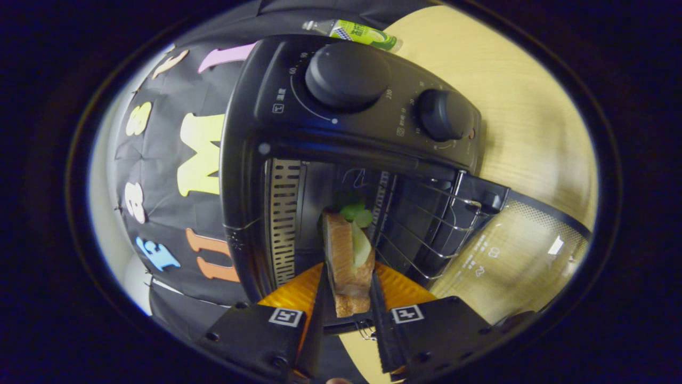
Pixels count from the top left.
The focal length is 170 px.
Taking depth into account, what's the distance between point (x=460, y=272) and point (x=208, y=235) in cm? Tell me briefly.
71.1 cm
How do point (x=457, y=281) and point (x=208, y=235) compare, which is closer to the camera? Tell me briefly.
Looks like point (x=457, y=281).
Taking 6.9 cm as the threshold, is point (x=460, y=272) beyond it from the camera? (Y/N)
Y
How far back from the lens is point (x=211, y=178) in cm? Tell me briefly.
About 43.8 cm.
